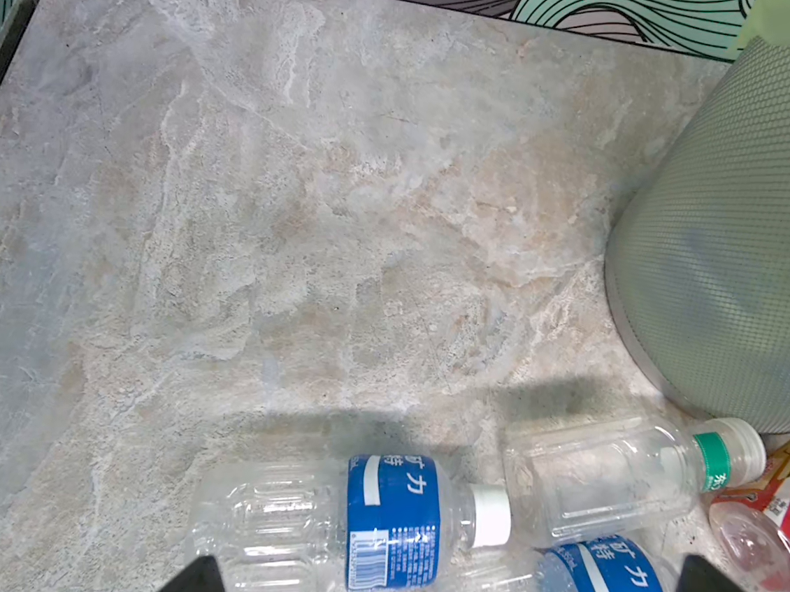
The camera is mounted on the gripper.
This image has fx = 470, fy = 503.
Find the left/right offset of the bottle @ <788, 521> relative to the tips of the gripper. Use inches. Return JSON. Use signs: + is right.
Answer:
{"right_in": 7.8}
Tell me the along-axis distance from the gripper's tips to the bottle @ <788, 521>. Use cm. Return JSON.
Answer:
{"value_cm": 12.8}
